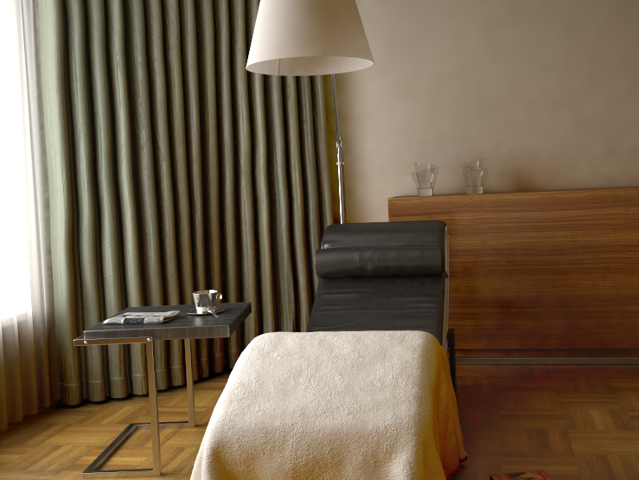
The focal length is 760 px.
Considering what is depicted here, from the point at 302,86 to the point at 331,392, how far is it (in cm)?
244

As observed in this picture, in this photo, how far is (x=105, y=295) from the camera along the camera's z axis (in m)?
3.70

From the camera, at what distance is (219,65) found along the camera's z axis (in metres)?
4.01

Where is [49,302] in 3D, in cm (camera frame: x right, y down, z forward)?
(-125, 29, 364)

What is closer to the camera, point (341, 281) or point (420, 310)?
point (420, 310)

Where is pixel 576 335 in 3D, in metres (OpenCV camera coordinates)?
(1.32, 0.49, 3.90)

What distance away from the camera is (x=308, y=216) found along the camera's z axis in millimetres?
4287

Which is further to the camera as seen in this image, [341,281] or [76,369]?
[76,369]

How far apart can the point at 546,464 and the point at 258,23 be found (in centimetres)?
180

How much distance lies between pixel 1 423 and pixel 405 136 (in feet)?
8.40

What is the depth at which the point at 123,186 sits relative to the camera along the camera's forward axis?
3.69 m

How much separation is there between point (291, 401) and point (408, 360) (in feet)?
1.20

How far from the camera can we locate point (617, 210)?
150 inches

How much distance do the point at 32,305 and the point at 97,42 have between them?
1.25 metres

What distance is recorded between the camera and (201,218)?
3.96 meters

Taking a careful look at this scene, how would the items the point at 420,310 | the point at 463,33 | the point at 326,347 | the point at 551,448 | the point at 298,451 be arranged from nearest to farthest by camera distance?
the point at 298,451 < the point at 326,347 < the point at 551,448 < the point at 420,310 < the point at 463,33

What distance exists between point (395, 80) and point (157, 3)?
143 centimetres

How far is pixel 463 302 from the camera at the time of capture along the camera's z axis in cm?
401

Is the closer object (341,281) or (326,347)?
(326,347)

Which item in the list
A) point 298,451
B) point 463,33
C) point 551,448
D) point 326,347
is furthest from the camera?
point 463,33

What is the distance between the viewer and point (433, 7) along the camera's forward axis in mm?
4335

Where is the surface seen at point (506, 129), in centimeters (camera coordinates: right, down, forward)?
(107, -63, 431)

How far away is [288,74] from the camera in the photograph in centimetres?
287
